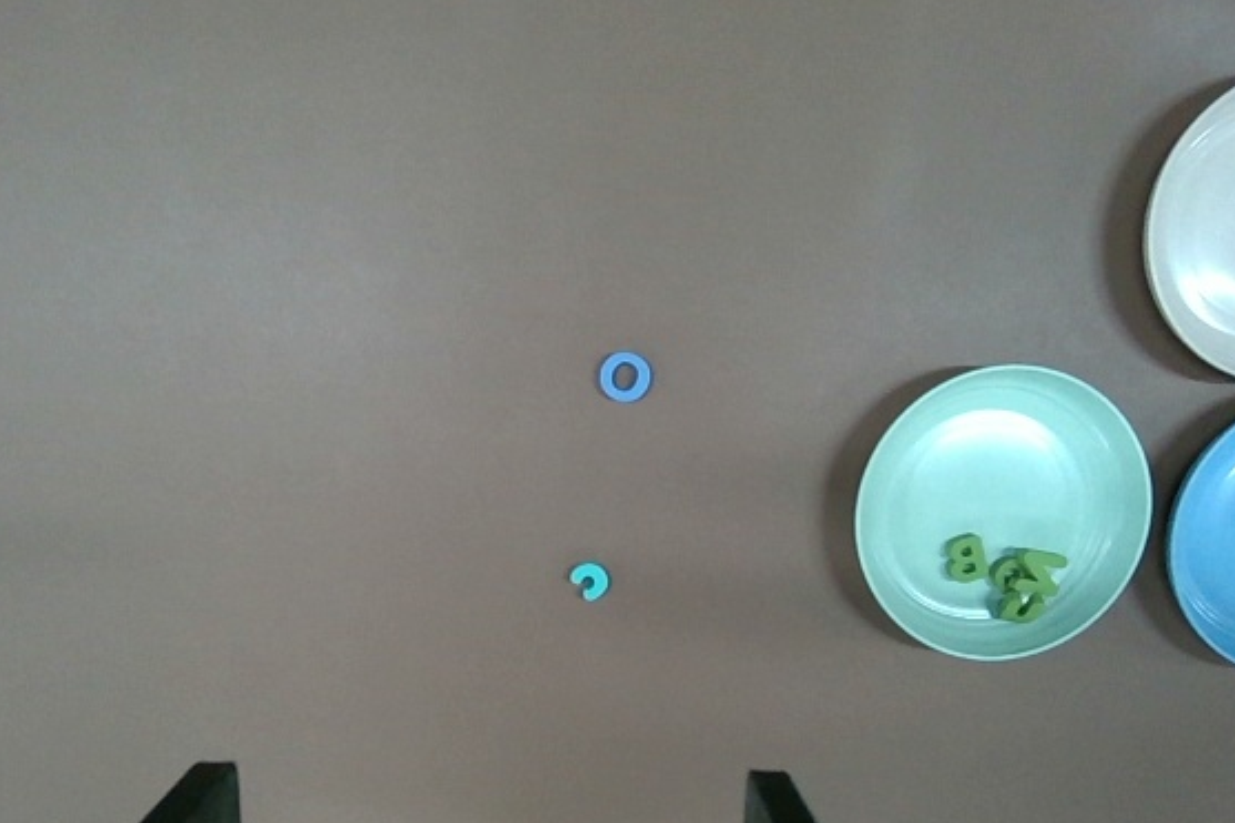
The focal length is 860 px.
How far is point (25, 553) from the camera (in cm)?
57.7
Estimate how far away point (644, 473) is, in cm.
57.9
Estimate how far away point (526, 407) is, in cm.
57.1
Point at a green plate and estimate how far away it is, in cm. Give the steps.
Position in the image: (1016, 455)
Edges: (856, 513), (1149, 513)
Size in pixels = 1149 − 856 = 293 px
Physical size ≈ 19.8 cm
Distance = focal length × physical size / size in pixels = 860 × 19.8 / 293 = 58.1 cm
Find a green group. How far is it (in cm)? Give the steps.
Position in the image: (1021, 575)
Edges: (947, 567), (1055, 592)
Size in pixels = √((1055 − 947)² + (592 − 567)²) = 111 px
Physical size ≈ 7.6 cm
Distance = focal length × physical size / size in pixels = 860 × 7.6 / 111 = 58.9 cm
